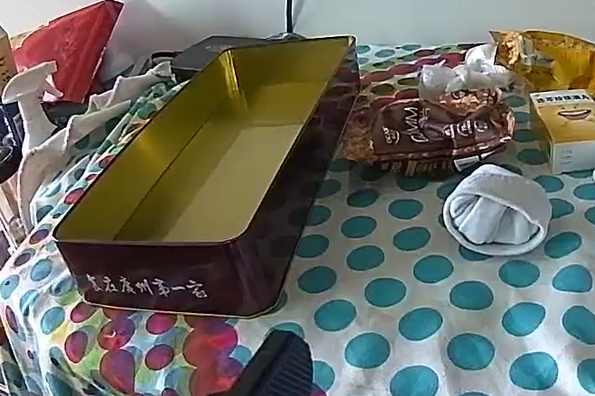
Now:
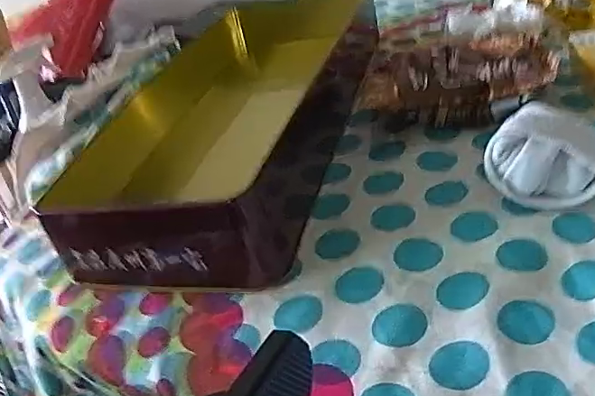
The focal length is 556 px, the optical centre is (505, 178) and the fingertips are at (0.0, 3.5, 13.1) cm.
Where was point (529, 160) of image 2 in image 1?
[480, 215]
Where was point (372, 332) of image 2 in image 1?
[344, 355]
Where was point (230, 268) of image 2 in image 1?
[226, 297]
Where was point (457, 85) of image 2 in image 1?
[426, 140]
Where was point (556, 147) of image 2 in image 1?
[504, 205]
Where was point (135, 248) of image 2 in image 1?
[144, 276]
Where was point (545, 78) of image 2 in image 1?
[503, 138]
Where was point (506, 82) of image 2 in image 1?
[467, 140]
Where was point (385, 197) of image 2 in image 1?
[360, 239]
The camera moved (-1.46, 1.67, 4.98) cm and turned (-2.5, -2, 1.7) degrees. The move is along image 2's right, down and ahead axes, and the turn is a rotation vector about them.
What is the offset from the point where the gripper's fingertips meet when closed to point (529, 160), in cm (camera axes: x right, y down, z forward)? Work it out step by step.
Match in image 1: (480, 215)
Lens distortion: small
Corrected for the turn = (480, 215) rotated by (2.5, 2, -1.7) degrees = (500, 191)
Parallax in y = 191 - 160 = 31 px
Pixels from centre = 191 - 178 = 13 px
Depth = (focal length · move down - pixels from centre · move ahead) / parallax = (556 · 1.67 - 13 · 4.98) / 31 = (928.52 - 64.74) / 31 = 863.78 / 31 = 27.9 cm
Right of the camera = (x - centre x) · depth / focal length = (529 - 505) · 27.9 / 556 = 1.2 cm
Down from the camera = (y - centre y) · depth / focal length = (160 - 178) · 27.9 / 556 = -0.9 cm
Offset = (right, down, depth) - fingertips = (1.2, -0.9, 27.9) - (0.0, 3.5, 13.1) = (1.2, -4.4, 14.8) cm
Between the fingers? no
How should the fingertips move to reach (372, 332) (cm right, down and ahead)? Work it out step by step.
Match in image 1: (344, 355)
Lens distortion: too large to triangulate
Depth by eye ≈ 22.9 cm
Right of the camera ≈ -5.7 cm
Down from the camera ≈ 6.6 cm
Offset = (right, down, depth) - fingertips = (-5.7, 6.6, 22.9) - (0.0, 3.5, 13.1) = (-5.7, 3.1, 9.8) cm
Between the fingers? no
